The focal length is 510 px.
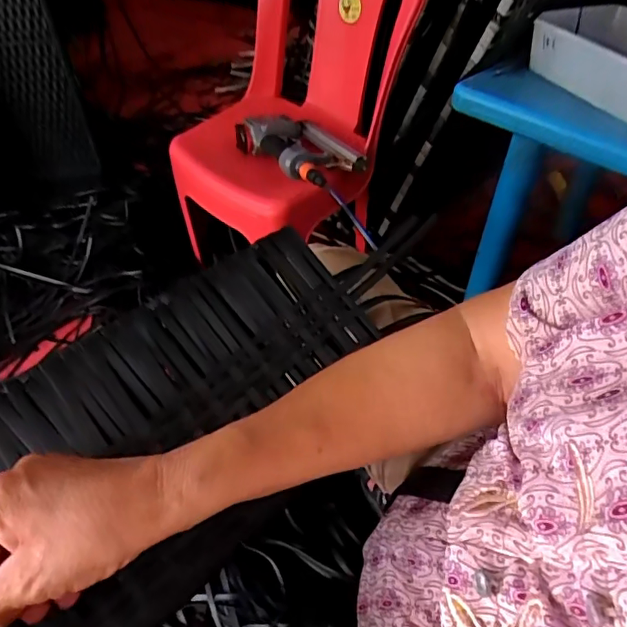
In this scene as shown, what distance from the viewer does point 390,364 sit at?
323mm

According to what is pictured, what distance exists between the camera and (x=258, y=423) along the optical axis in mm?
295

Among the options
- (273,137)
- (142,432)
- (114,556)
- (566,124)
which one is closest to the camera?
(114,556)

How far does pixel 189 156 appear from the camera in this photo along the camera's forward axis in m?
0.982

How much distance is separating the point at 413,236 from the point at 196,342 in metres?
0.936

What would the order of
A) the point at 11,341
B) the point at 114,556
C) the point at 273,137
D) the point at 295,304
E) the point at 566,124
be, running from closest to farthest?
1. the point at 114,556
2. the point at 295,304
3. the point at 566,124
4. the point at 273,137
5. the point at 11,341

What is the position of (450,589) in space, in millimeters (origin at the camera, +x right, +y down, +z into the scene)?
(70, 140, 262)

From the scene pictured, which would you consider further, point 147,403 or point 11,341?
point 11,341

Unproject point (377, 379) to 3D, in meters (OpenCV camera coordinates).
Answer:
(0.039, 0.040, 0.317)

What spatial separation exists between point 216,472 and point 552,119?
71.9 cm

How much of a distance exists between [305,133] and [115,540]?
2.776 feet

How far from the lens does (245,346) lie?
0.417m

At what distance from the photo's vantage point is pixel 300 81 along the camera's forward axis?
3.842ft

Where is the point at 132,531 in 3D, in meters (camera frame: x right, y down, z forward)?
(-0.090, 0.108, 0.255)

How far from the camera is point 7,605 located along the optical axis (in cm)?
25.0

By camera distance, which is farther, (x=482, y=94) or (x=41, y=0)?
(x=41, y=0)

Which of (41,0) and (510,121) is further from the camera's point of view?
(41,0)

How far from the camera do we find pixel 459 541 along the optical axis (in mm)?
272

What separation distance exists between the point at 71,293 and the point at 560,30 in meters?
1.034

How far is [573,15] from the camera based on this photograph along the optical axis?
2.681 ft

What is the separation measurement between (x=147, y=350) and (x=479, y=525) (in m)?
0.257

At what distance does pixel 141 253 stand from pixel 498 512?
3.520 feet

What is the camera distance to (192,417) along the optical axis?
1.246ft
